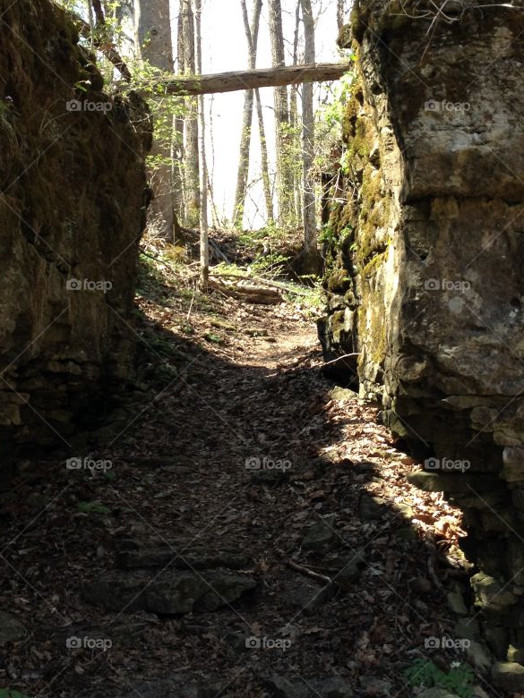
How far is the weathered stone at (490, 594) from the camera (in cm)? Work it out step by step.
Endpoints: (470, 578), (510, 606)
Real size: about 37.7 cm
Apparent size = sqrt((510 - 470)^2 + (606 - 578)^2) = 49 px
Focal length: about 830 px
Depth = focal length * real size / apparent size = 830 * 37.7 / 49 = 638.6 cm
